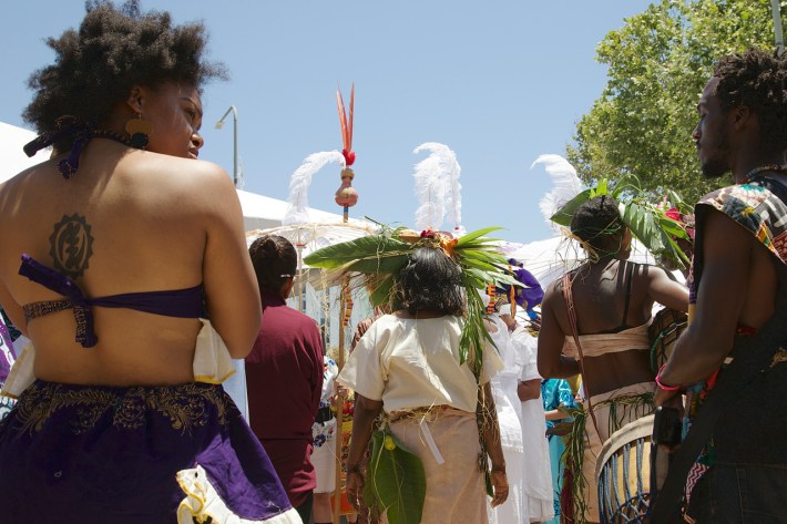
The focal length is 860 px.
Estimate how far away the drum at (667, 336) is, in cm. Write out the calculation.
Endpoints: (686, 313), (652, 371)
Physical size ≈ 33.9 cm
Apparent size = sqrt((686 - 652)^2 + (371 - 313)^2) = 67 px
Distance from the camera = focal length * physical size / apparent size = 860 * 33.9 / 67 = 435.1 cm
